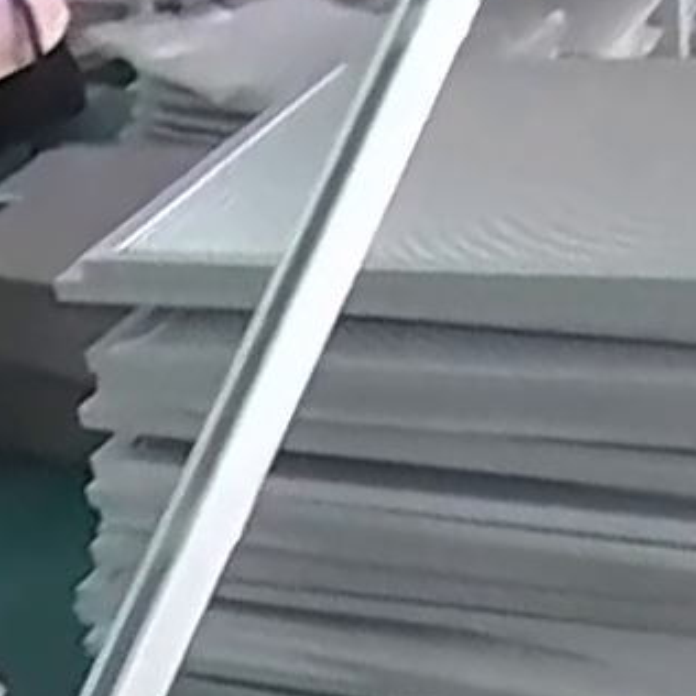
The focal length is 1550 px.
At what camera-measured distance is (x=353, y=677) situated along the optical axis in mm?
670

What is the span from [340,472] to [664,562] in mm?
135

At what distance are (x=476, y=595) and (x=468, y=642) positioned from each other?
0.024 m

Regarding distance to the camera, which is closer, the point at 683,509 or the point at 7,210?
the point at 683,509

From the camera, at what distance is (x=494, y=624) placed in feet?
2.074

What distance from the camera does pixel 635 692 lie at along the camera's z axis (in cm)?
61.2

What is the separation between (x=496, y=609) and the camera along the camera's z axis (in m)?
0.627

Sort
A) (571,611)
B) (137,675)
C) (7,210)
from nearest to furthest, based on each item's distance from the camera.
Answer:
(137,675)
(571,611)
(7,210)

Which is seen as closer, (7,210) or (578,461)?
(578,461)

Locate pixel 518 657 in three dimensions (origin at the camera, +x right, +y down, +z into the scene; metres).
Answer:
(0.070, 0.126, 0.633)

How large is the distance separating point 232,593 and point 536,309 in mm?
194

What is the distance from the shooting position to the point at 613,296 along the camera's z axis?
55.7 cm

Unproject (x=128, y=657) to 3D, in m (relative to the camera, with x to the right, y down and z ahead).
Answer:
(-0.041, 0.058, 0.298)

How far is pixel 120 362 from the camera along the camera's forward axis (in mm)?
648

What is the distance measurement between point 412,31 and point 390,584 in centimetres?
37.4

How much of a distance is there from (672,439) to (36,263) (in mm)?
812

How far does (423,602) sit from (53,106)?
4.467 feet

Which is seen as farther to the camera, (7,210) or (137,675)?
(7,210)

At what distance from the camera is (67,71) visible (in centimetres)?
189.7

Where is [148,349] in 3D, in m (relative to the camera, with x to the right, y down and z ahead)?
(-0.081, 0.000, 0.637)

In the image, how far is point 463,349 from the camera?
23.57 inches

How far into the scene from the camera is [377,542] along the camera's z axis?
2.077ft

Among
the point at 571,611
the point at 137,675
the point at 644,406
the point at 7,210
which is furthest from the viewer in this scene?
the point at 7,210
